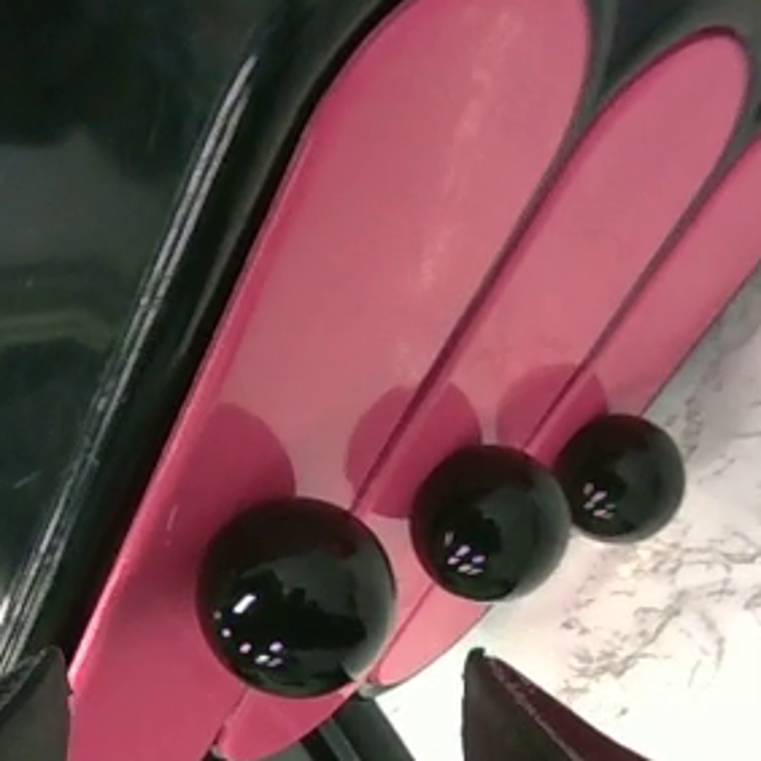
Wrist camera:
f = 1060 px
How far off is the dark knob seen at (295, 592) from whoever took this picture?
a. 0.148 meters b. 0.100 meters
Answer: a.
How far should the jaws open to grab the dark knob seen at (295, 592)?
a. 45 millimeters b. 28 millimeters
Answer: b.
